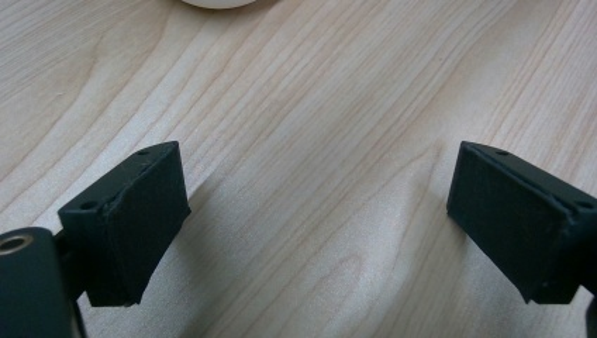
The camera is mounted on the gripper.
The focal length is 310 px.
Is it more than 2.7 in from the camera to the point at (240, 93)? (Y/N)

Y

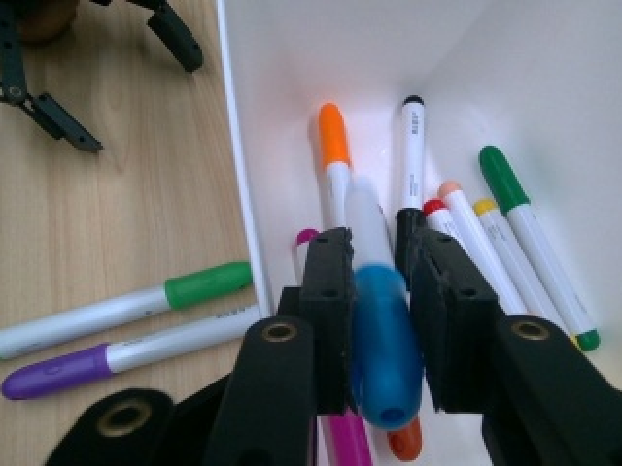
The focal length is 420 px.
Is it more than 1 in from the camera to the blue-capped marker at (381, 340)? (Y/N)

Y

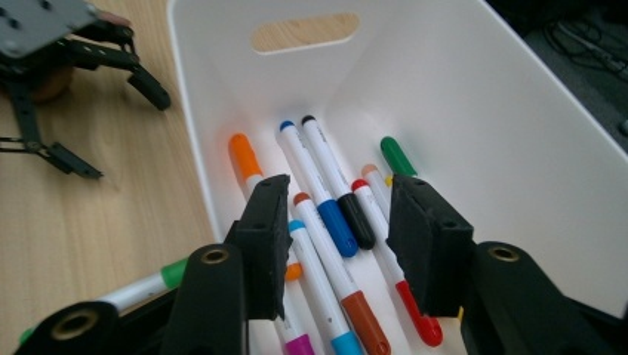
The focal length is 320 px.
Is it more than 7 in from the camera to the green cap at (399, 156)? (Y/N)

Y

